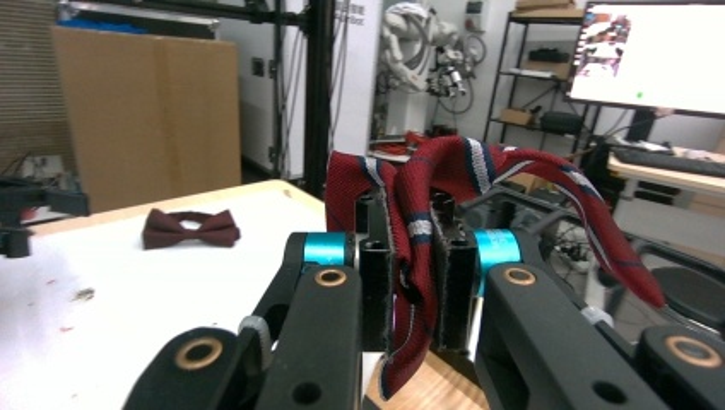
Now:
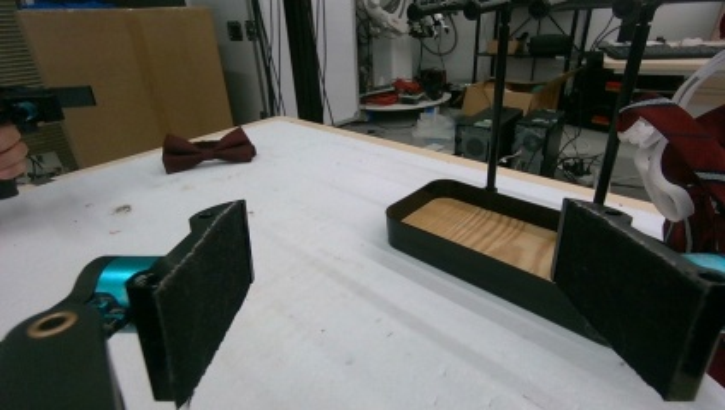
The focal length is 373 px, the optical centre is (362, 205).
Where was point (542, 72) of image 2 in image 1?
[551, 146]
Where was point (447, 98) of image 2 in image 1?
hidden
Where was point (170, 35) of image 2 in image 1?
[193, 65]
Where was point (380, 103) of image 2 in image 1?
[388, 152]
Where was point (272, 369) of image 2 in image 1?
out of view
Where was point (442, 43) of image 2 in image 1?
[457, 103]
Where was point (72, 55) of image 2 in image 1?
[95, 73]
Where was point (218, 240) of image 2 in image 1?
on the gripper
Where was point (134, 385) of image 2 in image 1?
out of view
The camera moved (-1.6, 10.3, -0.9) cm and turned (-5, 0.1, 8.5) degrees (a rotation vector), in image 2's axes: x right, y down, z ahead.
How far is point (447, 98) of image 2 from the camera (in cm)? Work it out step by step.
Match in image 1: hidden, so can't triangulate
Estimated depth ≈ 309.1 cm
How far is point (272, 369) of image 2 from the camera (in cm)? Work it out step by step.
Match in image 1: out of view, so can't triangulate
Estimated depth ≈ 22.2 cm
